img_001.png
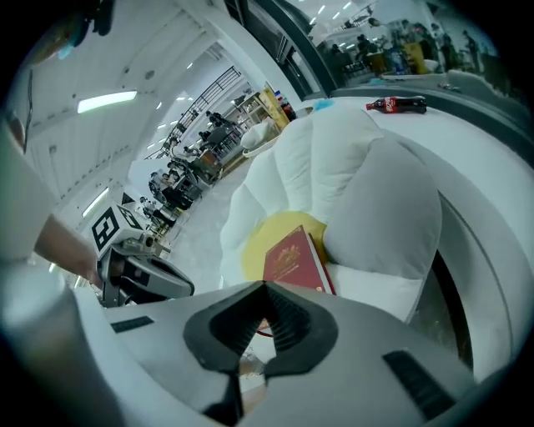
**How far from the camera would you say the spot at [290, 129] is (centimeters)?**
43.2 cm

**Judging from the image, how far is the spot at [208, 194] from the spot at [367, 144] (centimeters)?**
309.6 cm

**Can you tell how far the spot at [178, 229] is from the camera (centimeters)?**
278.8 cm

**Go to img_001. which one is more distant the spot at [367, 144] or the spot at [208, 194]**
the spot at [208, 194]

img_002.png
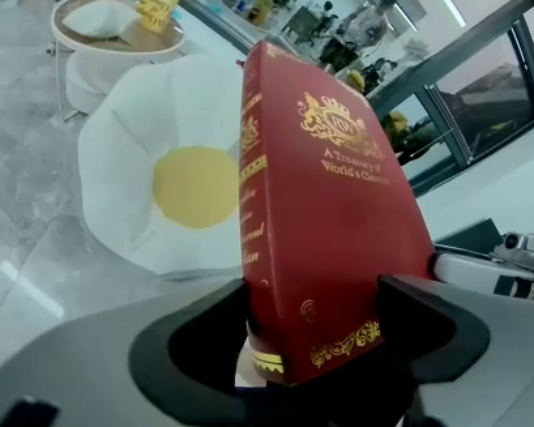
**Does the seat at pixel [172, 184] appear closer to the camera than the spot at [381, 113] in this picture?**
yes

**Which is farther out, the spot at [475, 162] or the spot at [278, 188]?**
the spot at [475, 162]

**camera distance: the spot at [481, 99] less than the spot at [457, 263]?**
no

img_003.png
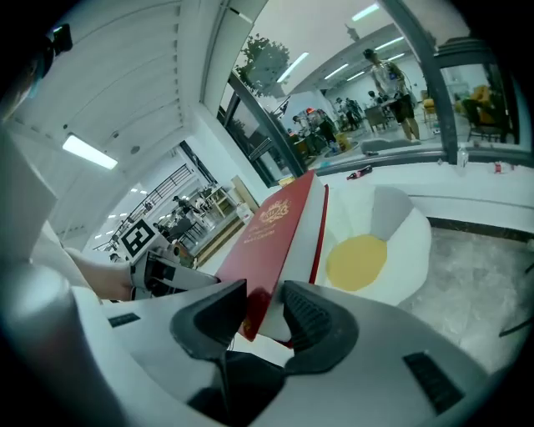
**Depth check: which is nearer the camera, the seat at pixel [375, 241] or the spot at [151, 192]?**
the seat at pixel [375, 241]

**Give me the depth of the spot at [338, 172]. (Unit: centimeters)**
121.8 cm

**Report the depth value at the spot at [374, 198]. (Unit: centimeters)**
64.9 cm

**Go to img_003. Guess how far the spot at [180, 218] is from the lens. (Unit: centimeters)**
333.2 cm

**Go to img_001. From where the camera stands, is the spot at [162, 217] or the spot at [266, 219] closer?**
the spot at [266, 219]

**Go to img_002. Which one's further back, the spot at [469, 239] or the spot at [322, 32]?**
the spot at [322, 32]

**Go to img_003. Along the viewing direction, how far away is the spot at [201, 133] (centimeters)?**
221.3 cm

